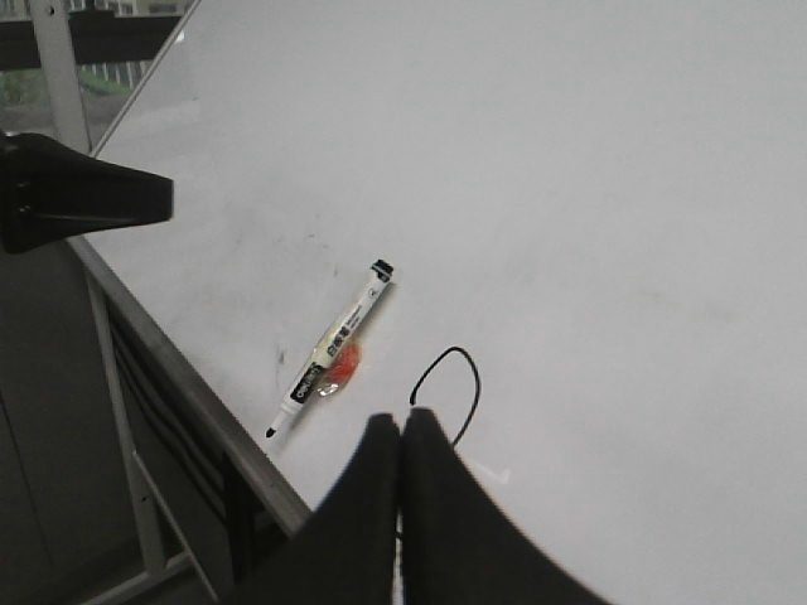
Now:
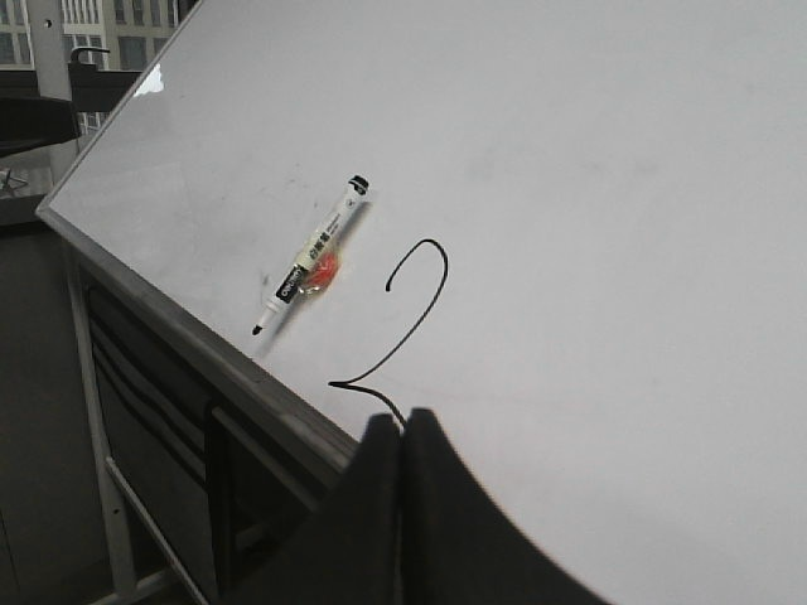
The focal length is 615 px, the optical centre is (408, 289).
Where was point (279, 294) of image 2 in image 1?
[294, 395]
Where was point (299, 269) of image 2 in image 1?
[316, 367]
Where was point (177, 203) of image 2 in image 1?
[190, 238]
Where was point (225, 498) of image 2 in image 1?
[244, 540]
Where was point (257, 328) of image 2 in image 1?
[271, 430]
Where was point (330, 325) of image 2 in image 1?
[350, 434]
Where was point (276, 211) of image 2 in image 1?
[294, 271]
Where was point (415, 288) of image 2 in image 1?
[443, 409]
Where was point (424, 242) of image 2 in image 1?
[453, 351]
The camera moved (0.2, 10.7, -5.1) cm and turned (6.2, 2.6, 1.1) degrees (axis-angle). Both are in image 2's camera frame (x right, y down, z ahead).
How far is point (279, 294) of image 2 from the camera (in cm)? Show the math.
Same point in image 1: (294, 395)
Lens distortion: small
With the camera's turn undone = (294, 395) rotated by (-6.2, -2.6, -1.1) degrees = (264, 469)
Disparity in y = 469 - 294 = 175 px
Pixels from centre = 469 - 289 = 180 px
Depth = (focal length · move down - pixels from centre · move ahead) / disparity = (615 · 10.7 - 180 · (-5.1)) / 175 = (6580.5 - (-918)) / 175 = 7498.5 / 175 = 42.8 cm
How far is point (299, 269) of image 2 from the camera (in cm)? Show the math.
Same point in image 1: (316, 367)
Lens distortion: small
With the camera's turn undone = (316, 367) rotated by (-6.2, -2.6, -1.1) degrees = (287, 439)
Disparity in y = 439 - 269 = 170 px
Pixels from centre = 439 - 289 = 150 px
Depth = (focal length · move down - pixels from centre · move ahead) / disparity = (615 · 10.7 - 150 · (-5.1)) / 170 = (6580.5 - (-765)) / 170 = 7345.5 / 170 = 43.2 cm
